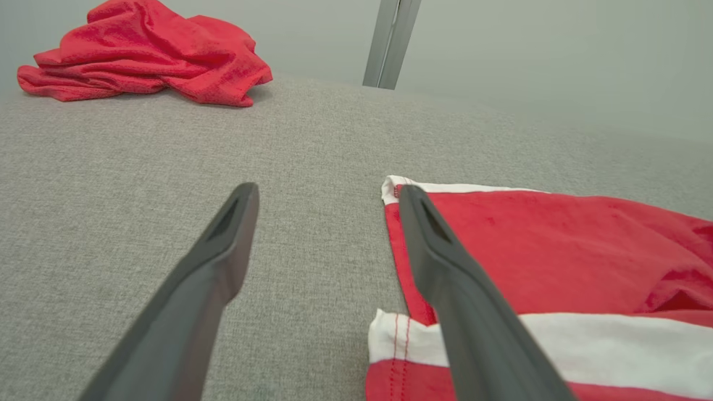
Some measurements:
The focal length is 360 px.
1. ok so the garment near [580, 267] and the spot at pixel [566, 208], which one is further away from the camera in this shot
That would be the spot at pixel [566, 208].
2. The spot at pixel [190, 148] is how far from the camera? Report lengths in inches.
It's 10.4 in away.
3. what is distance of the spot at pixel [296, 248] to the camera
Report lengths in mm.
Depth: 215 mm.
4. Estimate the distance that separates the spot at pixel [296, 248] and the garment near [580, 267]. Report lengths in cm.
I'd say 17.8 cm.
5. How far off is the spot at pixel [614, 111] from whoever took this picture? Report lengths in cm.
I'd say 84.7 cm.
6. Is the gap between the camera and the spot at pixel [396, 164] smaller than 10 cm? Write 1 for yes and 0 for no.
0
